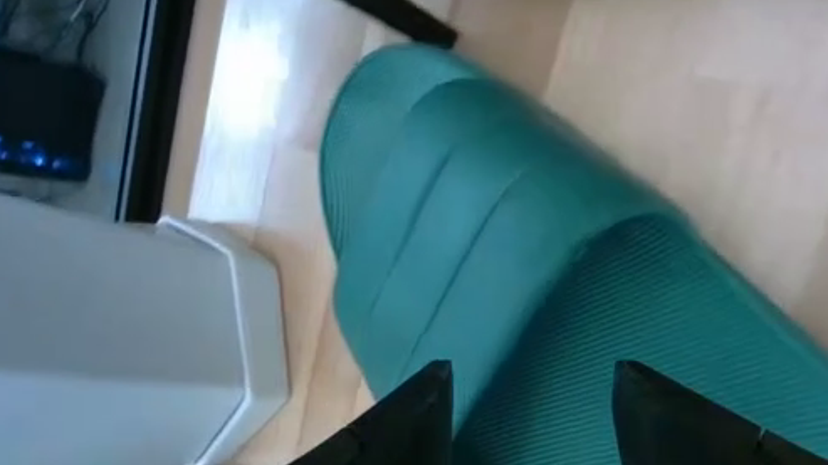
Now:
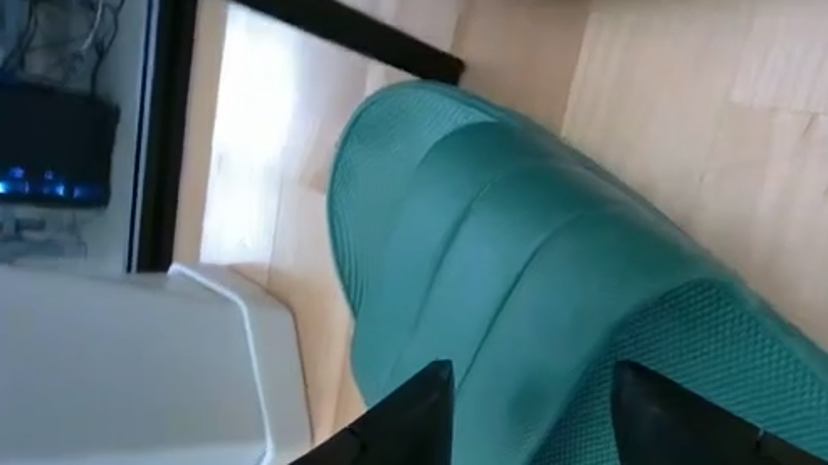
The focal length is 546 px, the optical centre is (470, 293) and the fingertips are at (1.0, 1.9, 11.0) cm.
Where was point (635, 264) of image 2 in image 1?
[590, 199]
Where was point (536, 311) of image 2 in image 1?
[503, 246]
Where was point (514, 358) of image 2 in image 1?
[481, 292]
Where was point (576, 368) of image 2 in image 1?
[541, 293]
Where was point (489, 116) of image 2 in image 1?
[473, 74]
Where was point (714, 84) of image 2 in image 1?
[684, 60]
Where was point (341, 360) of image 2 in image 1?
[323, 308]
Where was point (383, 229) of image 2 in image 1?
[372, 182]
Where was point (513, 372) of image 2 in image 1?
[480, 304]
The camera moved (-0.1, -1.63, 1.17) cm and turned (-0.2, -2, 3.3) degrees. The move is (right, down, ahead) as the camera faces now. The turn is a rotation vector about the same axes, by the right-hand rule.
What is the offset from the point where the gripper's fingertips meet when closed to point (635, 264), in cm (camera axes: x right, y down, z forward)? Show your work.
In image 1: (590, 199)
Lens distortion: small
Without the rotation = (590, 199) rotated by (0.2, 2, -3.3) degrees = (604, 189)
Shift in y = 189 - 264 = -75 px
Pixels from centre = 189 - 293 = -104 px
Depth = (focal length * move down - pixels from centre * move ahead) / shift = (546 * (-1.63) - (-104) * 1.17) / (-75) = (-889.98 - (-121.68)) / (-75) = -768.3 / (-75) = 10.2 cm
Right of the camera = (x - centre x) * depth / focal length = (635 - 470) * 10.2 / 546 = 3.1 cm
Down from the camera = (y - centre y) * depth / focal length = (264 - 293) * 10.2 / 546 = -0.5 cm
From the fingertips = (right, down, depth) - fingertips = (3.1, -0.5, 10.2) - (1.0, 1.9, 11.0) = (2.1, -2.4, -0.8) cm
Would closing now pinch that exact spot? no
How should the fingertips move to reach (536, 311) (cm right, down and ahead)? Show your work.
In image 1: (503, 246)
Lens distortion: small
Without the rotation = (503, 246) rotated by (0.2, 2, -3.3) degrees = (519, 242)
Shift in y = 242 - 311 = -69 px
Pixels from centre = 242 - 293 = -51 px
Depth = (focal length * move down - pixels from centre * move ahead) / shift = (546 * (-1.63) - (-51) * 1.17) / (-69) = (-889.98 - (-59.67)) / (-69) = -830.31 / (-69) = 12.0 cm
Right of the camera = (x - centre x) * depth / focal length = (536 - 470) * 12.0 / 546 = 1.5 cm
Down from the camera = (y - centre y) * depth / focal length = (311 - 293) * 12.0 / 546 = 0.4 cm
From the fingertips = (right, down, depth) - fingertips = (1.5, 0.4, 12.0) - (1.0, 1.9, 11.0) = (0.5, -1.5, 1.0) cm
Would closing now pinch that exact spot? maybe
